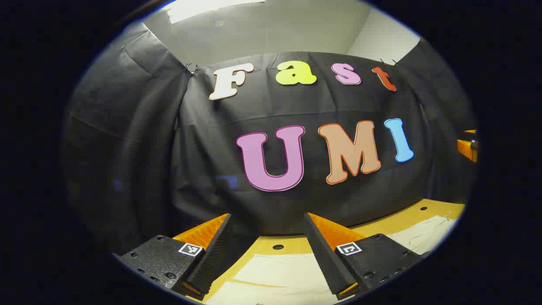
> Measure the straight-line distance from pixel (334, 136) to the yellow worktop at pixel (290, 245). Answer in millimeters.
632mm
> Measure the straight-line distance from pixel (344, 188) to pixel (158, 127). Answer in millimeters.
1080mm
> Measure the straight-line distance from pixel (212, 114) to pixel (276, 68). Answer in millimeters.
546mm
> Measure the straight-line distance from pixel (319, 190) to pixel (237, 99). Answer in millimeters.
710mm
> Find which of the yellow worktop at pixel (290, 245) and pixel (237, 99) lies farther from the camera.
Pixel (237, 99)
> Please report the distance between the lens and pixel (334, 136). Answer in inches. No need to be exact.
24in
